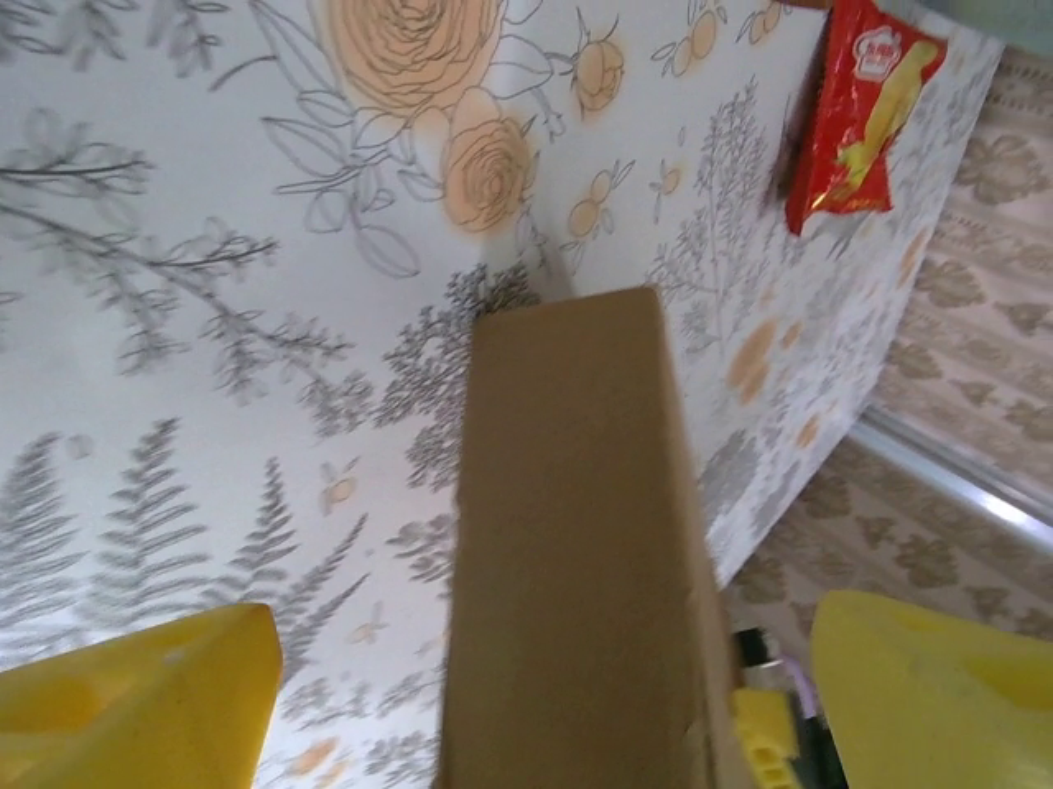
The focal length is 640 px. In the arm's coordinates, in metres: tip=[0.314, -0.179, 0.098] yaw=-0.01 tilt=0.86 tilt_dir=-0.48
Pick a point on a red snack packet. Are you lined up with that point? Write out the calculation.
Red snack packet: at (856, 115)
Going straight down, the gripper lands at: (259, 369)
Offset right in the image ≈ 0.231 m
Offset up in the image ≈ -0.011 m (as if seen from straight overhead; perspective puts the point's pixel above the landing spot)
Image right, in the arm's axes = (cos(yaw), sin(yaw)) = (cos(-0.01), sin(-0.01)) = (1.000, -0.010)
Image up, in the arm's axes = (-sin(yaw), cos(yaw)) = (0.010, 1.000)
Move = offset right × image right + offset up × image up = 0.231 × (1.000, -0.010) + (-0.011) × (0.010, 1.000) = (0.231, -0.013) m
Target = tip + move = (0.314, -0.179) + (0.231, -0.013) = (0.545, -0.192) m
Distance to move = √(0.231² + (-0.013)²) = 0.231 m
Lined up (within 0.02 m)? 0.231 ≥ 0.02, so no
